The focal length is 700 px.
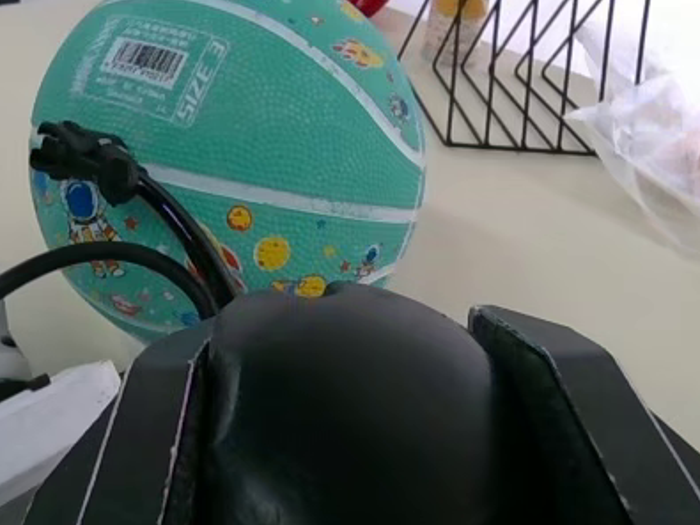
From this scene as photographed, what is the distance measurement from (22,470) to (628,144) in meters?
0.479

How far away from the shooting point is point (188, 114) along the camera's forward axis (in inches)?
8.99

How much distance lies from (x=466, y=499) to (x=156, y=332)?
0.220 meters

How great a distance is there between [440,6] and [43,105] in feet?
1.775

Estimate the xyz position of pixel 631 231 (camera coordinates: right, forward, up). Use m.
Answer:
(0.187, 0.482, 0.020)

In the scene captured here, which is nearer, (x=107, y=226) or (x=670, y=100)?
(x=107, y=226)

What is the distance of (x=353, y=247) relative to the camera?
0.260 m

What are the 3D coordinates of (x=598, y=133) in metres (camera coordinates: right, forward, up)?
(0.171, 0.504, 0.088)

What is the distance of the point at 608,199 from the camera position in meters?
0.515

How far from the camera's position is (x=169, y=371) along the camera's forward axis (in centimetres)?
7.1

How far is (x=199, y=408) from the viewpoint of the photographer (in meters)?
0.070

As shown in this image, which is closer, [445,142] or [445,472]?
[445,472]

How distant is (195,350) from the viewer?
0.075 metres

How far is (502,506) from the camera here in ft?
0.216

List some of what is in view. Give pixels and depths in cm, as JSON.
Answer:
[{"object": "black handle", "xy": [326, 463], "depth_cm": 6.4}]

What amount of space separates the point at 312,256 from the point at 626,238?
29.4 centimetres

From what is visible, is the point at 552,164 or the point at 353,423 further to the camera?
the point at 552,164

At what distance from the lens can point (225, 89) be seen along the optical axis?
0.231 meters
